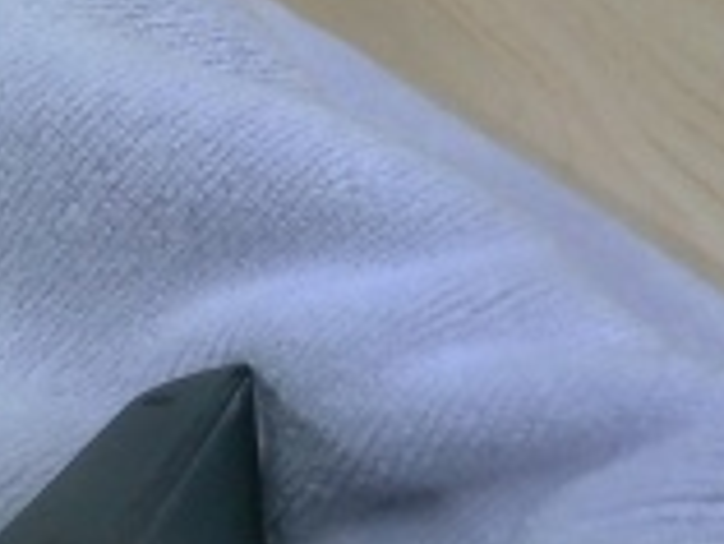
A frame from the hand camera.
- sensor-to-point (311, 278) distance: 10.7 centimetres
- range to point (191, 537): 8.2 centimetres
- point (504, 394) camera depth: 8.9 centimetres
